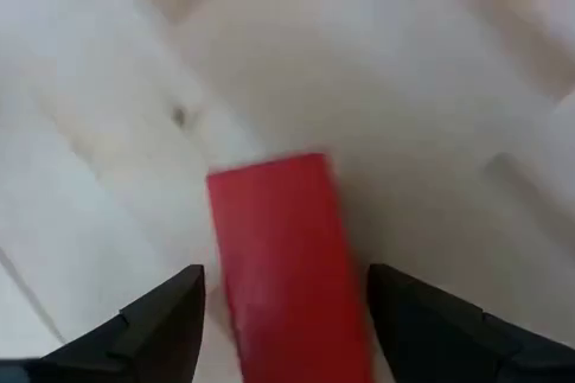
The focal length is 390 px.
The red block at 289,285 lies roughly 25 mm from the fingertips.
